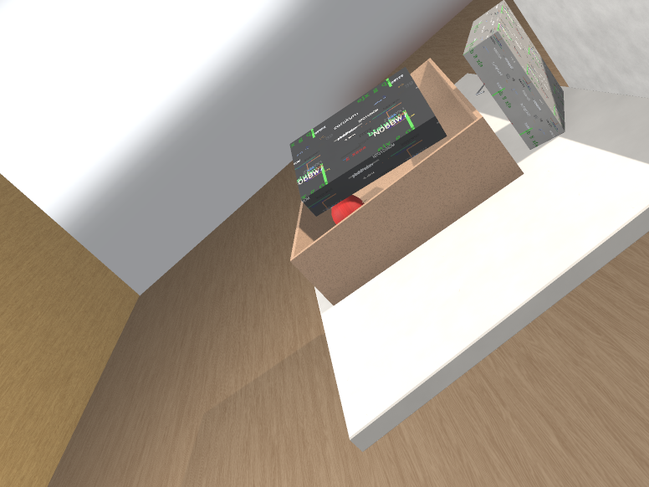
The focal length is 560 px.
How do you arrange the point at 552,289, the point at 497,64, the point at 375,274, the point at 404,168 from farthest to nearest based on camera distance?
the point at 404,168, the point at 375,274, the point at 497,64, the point at 552,289

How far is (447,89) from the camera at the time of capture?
1.421m

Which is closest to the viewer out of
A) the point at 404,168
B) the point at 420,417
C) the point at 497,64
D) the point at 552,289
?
the point at 552,289

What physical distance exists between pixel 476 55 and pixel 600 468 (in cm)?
86.0

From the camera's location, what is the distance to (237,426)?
2340 millimetres

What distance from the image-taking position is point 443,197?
921mm

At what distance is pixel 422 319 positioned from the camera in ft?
2.599

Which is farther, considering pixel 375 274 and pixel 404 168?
pixel 404 168

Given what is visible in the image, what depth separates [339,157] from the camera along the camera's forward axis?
1.078 metres

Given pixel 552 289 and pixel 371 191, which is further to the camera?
pixel 371 191

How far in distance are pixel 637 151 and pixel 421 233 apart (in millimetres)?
344

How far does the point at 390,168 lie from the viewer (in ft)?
3.440

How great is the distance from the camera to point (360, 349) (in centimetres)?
84.7

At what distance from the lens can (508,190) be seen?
2.929 ft

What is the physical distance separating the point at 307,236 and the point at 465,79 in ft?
2.283

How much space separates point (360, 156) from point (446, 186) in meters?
0.199

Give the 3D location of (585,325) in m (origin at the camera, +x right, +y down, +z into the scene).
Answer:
(0.675, 0.213, 1.438)

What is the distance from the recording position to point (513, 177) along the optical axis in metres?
0.902

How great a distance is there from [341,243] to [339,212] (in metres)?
0.126

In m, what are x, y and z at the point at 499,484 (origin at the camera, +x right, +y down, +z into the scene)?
(0.399, 0.549, 1.269)

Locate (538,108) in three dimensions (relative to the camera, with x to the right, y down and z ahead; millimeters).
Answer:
(343, -217, 895)

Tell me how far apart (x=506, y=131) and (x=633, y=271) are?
26.61 inches

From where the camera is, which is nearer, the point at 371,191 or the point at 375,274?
the point at 375,274
